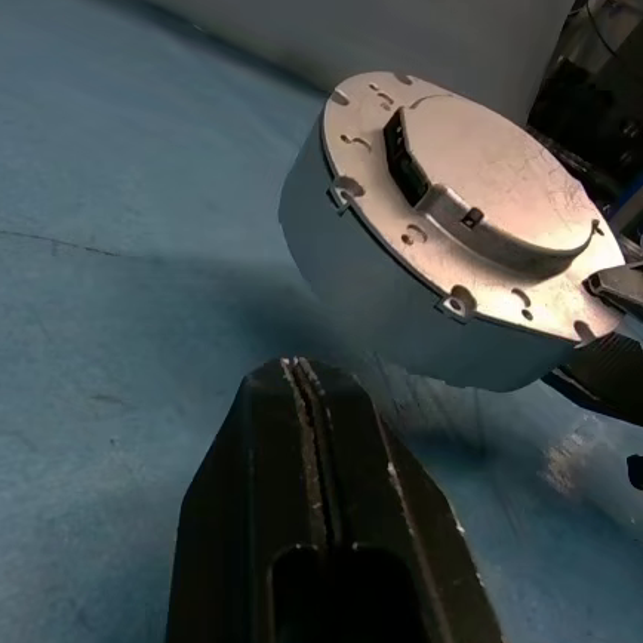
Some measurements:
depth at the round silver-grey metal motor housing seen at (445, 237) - 13.1 centimetres
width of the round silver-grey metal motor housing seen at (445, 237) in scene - 8.3 centimetres
